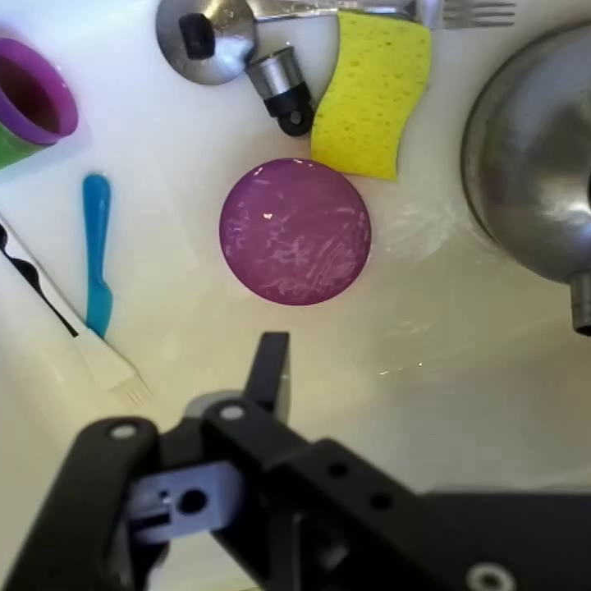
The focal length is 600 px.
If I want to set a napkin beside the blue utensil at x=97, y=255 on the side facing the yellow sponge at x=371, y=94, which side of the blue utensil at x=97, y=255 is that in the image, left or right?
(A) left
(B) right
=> (B)
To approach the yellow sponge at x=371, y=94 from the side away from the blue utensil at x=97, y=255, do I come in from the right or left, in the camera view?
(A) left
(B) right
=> (B)
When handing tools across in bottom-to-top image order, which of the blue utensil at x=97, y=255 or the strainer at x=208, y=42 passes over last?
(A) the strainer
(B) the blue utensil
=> (A)
